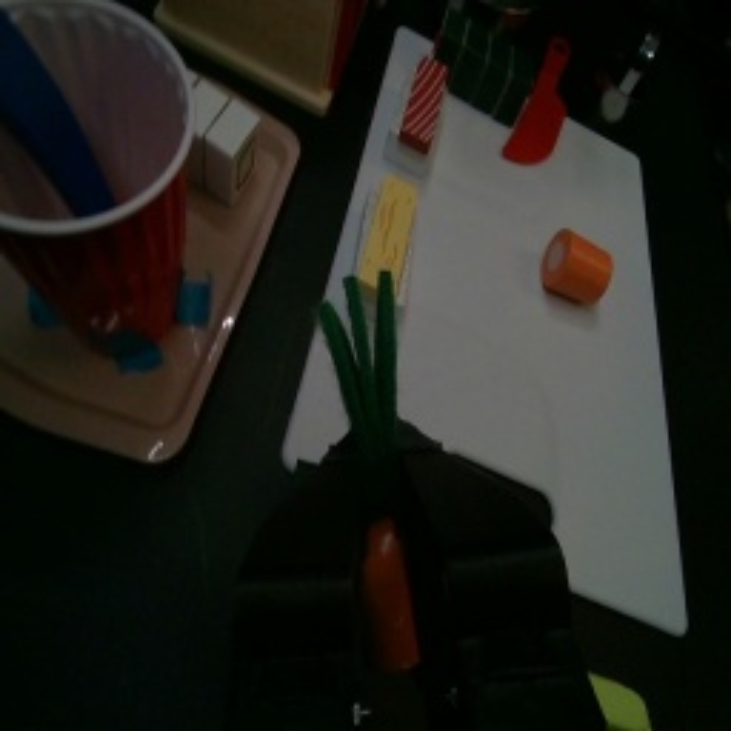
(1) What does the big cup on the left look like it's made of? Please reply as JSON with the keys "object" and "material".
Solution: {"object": "cup", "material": "plastic"}
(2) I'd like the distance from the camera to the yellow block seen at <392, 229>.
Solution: roughly 287 mm
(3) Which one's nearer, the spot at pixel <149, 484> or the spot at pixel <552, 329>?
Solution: the spot at pixel <149, 484>
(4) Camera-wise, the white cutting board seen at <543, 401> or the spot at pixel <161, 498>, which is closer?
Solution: the spot at pixel <161, 498>
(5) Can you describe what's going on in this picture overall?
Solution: A black gripper is holding a toy carrot with a green top over a dark table. In front of it is a white cutting board with toy food pieces and a red toy knife or spatula near its far edge. To the left, a beige tray holds a red cup and some white blocks.
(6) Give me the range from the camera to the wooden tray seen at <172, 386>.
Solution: roughly 253 mm
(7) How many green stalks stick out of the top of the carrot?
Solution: There are three green stalks.
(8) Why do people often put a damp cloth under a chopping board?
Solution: It keeps the board from sliding around while you cut.
